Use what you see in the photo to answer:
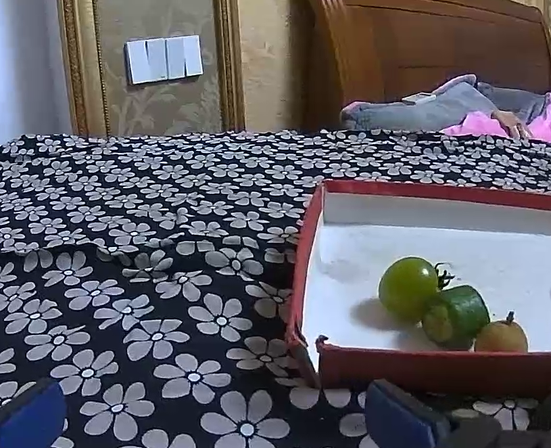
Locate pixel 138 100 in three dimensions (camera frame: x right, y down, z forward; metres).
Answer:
(-0.274, -0.255, 0.980)

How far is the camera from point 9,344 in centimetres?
25.3

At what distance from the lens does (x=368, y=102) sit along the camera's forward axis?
1291 millimetres

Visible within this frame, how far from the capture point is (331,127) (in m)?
1.266

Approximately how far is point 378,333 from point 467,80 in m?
1.558

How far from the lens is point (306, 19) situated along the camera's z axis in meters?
1.257

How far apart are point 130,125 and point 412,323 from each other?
0.845 metres

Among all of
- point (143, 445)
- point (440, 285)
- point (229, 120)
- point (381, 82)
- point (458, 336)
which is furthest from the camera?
point (381, 82)

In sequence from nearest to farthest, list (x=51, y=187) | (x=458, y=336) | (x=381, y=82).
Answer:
(x=458, y=336)
(x=51, y=187)
(x=381, y=82)

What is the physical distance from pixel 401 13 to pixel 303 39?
356 millimetres

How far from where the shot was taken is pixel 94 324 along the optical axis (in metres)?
0.275

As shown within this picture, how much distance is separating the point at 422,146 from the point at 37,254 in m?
0.472

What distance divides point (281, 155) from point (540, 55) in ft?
7.168

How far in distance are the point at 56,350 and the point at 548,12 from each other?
116.49 inches

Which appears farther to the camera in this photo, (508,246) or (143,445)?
(508,246)

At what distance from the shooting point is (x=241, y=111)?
1.157 m

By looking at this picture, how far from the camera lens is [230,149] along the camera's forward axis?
24.36 inches

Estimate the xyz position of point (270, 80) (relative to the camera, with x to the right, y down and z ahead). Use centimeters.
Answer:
(-0.9, -36.0, 123.5)

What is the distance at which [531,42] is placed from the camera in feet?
6.786

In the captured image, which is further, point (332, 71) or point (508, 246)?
point (332, 71)

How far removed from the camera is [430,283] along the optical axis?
264 mm

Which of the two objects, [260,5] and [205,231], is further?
[260,5]

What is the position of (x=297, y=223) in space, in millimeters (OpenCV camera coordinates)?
(17, 0, 402)
